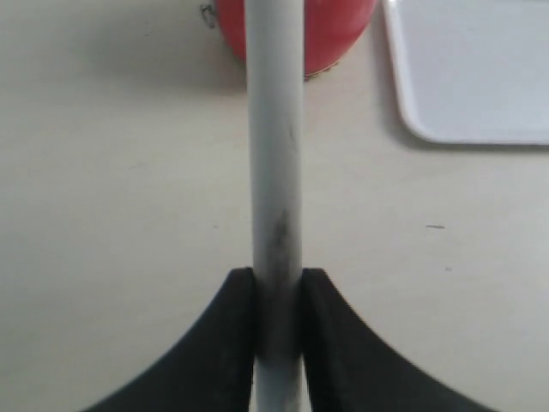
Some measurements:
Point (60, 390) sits 25.9 centimeters from the camera.
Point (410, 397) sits 6.1 centimeters from the camera.
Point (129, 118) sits 35.4 centimeters from the camera.
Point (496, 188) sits 33.7 centimeters from the camera.
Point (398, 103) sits 37.1 centimeters from the camera.
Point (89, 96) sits 36.2 centimeters from the camera.
